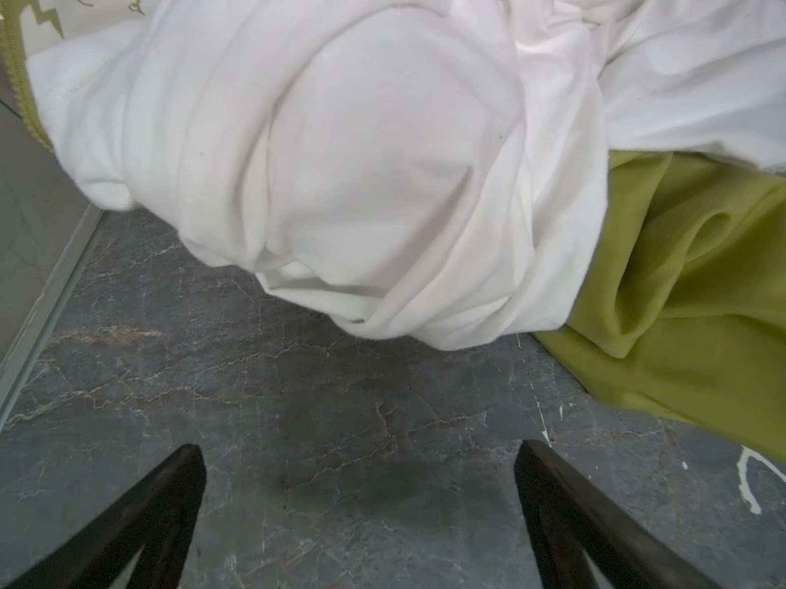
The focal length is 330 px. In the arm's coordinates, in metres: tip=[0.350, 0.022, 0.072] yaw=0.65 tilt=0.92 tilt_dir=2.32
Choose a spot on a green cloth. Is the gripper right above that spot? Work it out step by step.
Green cloth: at (697, 334)
Going straight down, the gripper lands at: (375, 462)
Error right in the picture ≈ 0.119 m
Error up in the picture ≈ 0.038 m
Picture right, in the arm's axes = (cos(yaw), sin(yaw)) = (cos(0.65), sin(0.65)) = (0.796, 0.605)
Picture up, in the arm's axes = (-sin(yaw), cos(yaw)) = (-0.605, 0.796)
Move = error right × picture right + error up × picture up = 0.119 × (0.796, 0.605) + 0.038 × (-0.605, 0.796) = (0.072, 0.102) m
Target = tip + move = (0.350, 0.022) + (0.072, 0.102) = (0.422, 0.124) m
Length of the move = √(0.072² + 0.102²) = 0.125 m
Lined up (within 0.02 m)? 0.125 ≥ 0.02, so no
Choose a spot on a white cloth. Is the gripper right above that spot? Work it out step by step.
White cloth: at (366, 150)
Going straight down, the gripper lands at: (375, 462)
Error right in the picture ≈ 0.009 m, after correcting for the viewing angle (in raw pixels, the point is left of the landing spot)
Error up in the picture ≈ 0.065 m
Picture right, in the arm's axes = (cos(yaw), sin(yaw)) = (cos(0.65), sin(0.65)) = (0.796, 0.605)
Picture up, in the arm's axes = (-sin(yaw), cos(yaw)) = (-0.605, 0.796)
Move = error right × picture right + error up × picture up = 0.009 × (0.796, 0.605) + 0.065 × (-0.605, 0.796) = (-0.032, 0.057) m
Target = tip + move = (0.350, 0.022) + (-0.032, 0.057) = (0.318, 0.079) m
Length of the move = √((-0.032)² + 0.057²) = 0.065 m
Lined up (within 0.02 m)? 0.065 ≥ 0.02, so no
